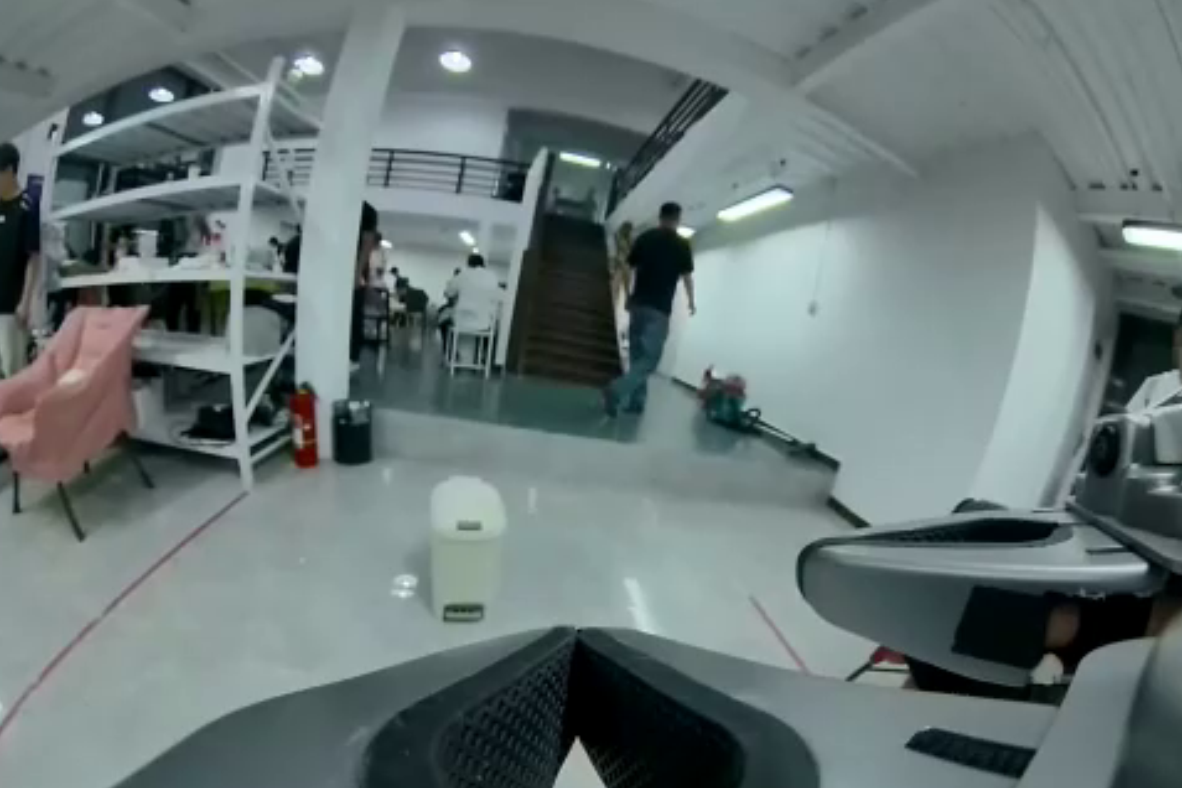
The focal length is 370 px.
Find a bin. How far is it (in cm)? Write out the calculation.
Pixel: (469, 546)
Endpoints: (429, 548), (501, 548)
Span in pixels = 501 - 429 = 72 px
True span: about 20.2 cm
Depth = focal length * true span / span in pixels = 370 * 20.2 / 72 = 103.8 cm
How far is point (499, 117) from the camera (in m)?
5.789
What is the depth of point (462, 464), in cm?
221.1
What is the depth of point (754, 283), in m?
3.933
